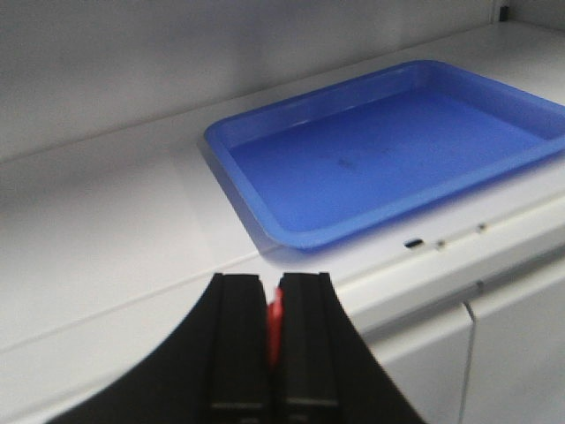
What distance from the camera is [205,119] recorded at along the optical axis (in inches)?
24.00

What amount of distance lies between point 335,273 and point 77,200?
30.9 cm

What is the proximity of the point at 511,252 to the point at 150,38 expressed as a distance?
1.638 feet

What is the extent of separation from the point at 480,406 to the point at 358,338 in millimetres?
455

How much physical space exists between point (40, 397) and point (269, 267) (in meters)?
0.178

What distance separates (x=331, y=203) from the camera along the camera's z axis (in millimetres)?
402

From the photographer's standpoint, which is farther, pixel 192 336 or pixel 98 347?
pixel 98 347

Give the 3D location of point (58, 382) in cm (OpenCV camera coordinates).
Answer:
(-14.4, 12.6, 29.1)

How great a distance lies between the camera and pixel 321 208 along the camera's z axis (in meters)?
0.397

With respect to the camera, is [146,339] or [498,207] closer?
[146,339]

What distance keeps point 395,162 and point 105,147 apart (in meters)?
0.378

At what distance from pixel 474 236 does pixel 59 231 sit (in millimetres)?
385

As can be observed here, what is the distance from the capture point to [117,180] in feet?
1.654

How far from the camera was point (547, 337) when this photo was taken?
430mm

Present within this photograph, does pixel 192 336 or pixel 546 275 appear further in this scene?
pixel 546 275

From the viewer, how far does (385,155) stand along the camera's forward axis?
0.457m

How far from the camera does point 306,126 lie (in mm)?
537

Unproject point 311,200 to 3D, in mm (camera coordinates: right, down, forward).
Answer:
(35, 6, 409)

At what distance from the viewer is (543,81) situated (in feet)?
1.808

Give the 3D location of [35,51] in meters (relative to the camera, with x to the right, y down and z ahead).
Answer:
(-0.300, -0.179, 0.547)

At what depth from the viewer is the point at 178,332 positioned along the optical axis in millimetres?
86

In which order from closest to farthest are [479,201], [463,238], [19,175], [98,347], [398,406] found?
[398,406] < [98,347] < [463,238] < [479,201] < [19,175]

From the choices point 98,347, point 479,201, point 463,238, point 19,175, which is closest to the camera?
point 98,347
